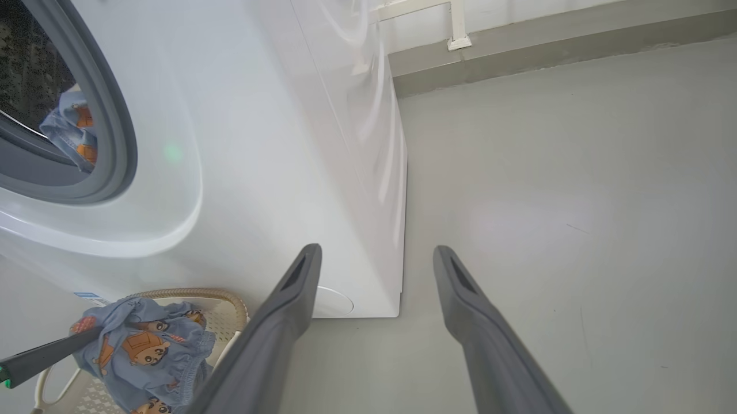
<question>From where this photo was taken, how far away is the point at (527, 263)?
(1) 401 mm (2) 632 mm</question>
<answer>1</answer>
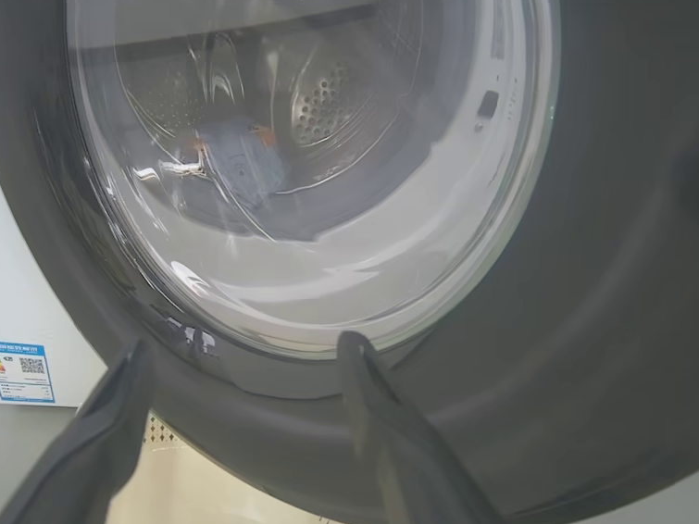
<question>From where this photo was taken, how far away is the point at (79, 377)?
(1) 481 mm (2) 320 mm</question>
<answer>1</answer>
